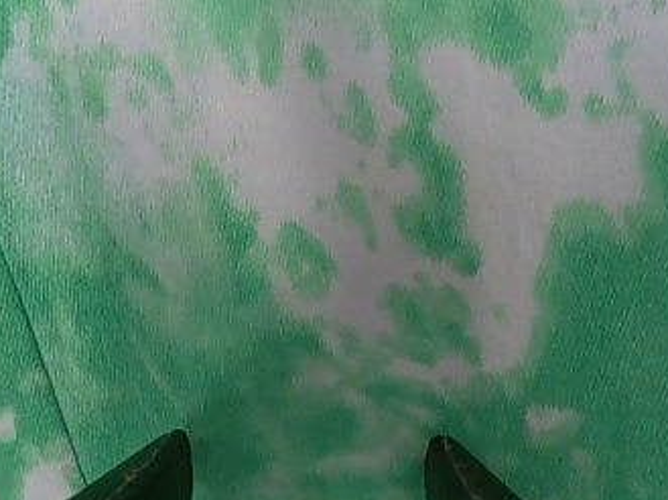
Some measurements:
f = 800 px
Input: Where along the depth axis is the green cloth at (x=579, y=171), counting from the camera in inches? Number only.
Output: 4.6
Input: Measure the sideways offset of the green cloth from the jaws. I need it in inches.
Output: right: 1.6
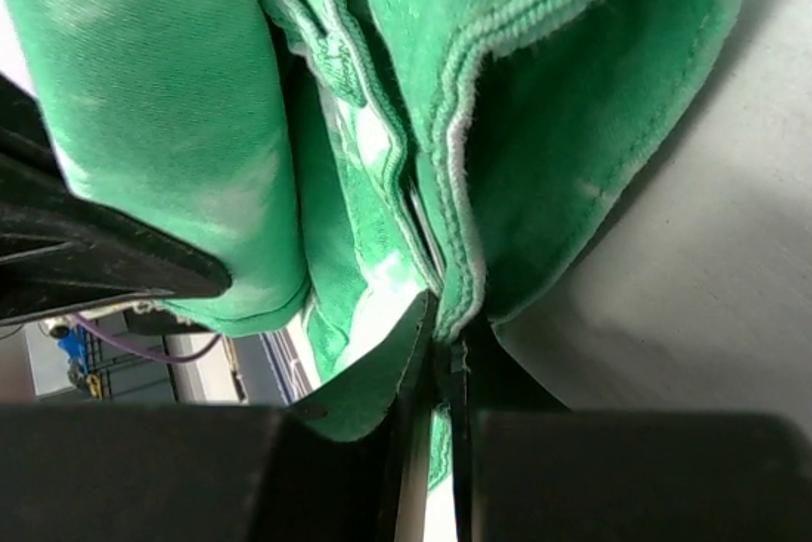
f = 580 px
Input: Where along the depth axis is the cloth at (x=507, y=39), counting from the camera in inches? Number only.
Output: 2.7
Input: Measure the sideways offset of the cloth at (x=507, y=39) from the jaws. I need it in inches.
Output: right: 0.4
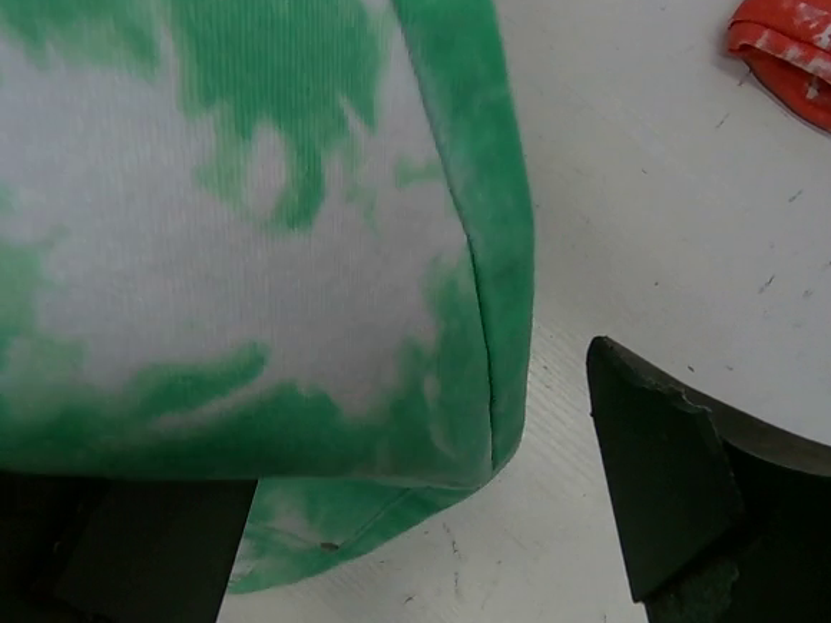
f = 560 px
Input: Where along the depth axis is the cloth at (x=825, y=27), counting from the camera in inches? Number only.
Output: 12.3
Input: Measure the sideways offset of the cloth at (x=825, y=27) from the jaws. I need it in inches.
Output: right: 8.3
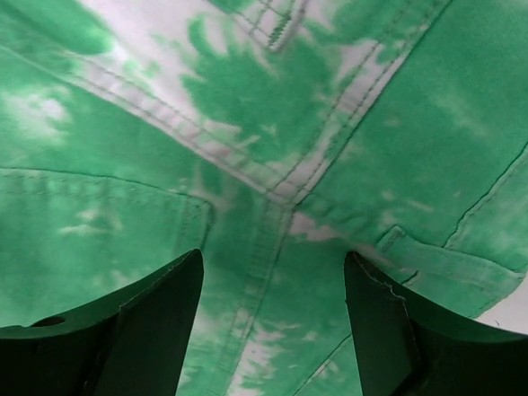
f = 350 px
Input: Where along the depth axis is the green cloth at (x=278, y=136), counting from the camera in inches? Number only.
Output: 4.7
